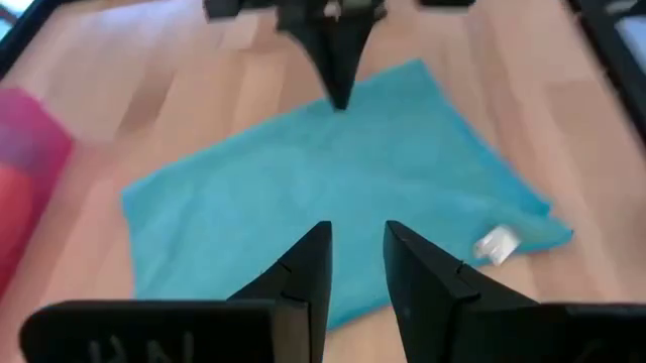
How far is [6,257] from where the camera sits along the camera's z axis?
284 millimetres

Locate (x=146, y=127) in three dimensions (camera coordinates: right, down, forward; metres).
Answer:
(-0.195, -0.062, 0.355)

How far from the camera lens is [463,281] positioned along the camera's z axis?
66 mm

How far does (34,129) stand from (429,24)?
422 millimetres

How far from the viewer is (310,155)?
11.28 inches

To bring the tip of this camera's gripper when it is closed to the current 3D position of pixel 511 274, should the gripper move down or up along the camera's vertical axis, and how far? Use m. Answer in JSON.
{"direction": "down", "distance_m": 0.041}

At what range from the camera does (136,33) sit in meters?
0.459

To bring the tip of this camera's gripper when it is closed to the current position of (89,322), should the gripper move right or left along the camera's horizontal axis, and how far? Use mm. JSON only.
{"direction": "left", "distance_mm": 35}

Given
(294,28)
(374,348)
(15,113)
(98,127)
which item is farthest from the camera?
(98,127)

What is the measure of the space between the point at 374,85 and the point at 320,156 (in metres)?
0.094

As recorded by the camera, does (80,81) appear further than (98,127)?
Yes

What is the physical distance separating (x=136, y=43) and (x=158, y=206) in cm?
28.3

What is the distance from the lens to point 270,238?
25.6 centimetres

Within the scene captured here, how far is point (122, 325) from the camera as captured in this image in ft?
0.113

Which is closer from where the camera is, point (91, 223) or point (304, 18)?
point (304, 18)

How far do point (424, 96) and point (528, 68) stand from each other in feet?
0.327

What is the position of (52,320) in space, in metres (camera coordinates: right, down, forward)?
(-0.029, 0.014, 0.034)

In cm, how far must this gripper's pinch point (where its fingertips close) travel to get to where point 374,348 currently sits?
13.3

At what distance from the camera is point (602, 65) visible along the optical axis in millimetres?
285

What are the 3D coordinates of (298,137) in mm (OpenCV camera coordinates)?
(-25, -43, 299)

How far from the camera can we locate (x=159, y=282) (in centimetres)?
26.0

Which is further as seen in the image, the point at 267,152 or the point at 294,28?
the point at 267,152

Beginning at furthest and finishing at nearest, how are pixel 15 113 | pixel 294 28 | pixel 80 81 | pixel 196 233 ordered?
pixel 80 81
pixel 15 113
pixel 196 233
pixel 294 28

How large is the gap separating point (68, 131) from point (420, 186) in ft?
1.310

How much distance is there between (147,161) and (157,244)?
9.8 centimetres

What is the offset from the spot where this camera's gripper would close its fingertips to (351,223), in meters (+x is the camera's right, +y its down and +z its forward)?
(0.010, 0.011, 0.140)

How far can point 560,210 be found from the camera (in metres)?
0.229
